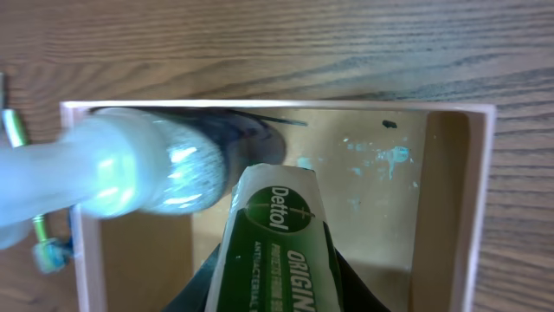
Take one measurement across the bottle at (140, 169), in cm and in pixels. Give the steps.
True size ~ 4.3 cm
Edge pixels: (136, 109), (144, 209)
Size in the image = sqrt((144 - 136)**2 + (209 - 109)**2) = 100 px
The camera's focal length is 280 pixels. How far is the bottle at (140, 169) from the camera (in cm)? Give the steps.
Depth = focal length * true size / size in the image = 280 * 4.3 / 100 = 12.0 cm
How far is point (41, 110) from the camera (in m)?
0.30
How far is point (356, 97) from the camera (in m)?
0.20
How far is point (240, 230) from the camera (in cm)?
7.3
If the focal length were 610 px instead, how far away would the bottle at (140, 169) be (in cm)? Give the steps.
Depth = focal length * true size / size in the image = 610 * 4.3 / 100 = 26.2 cm
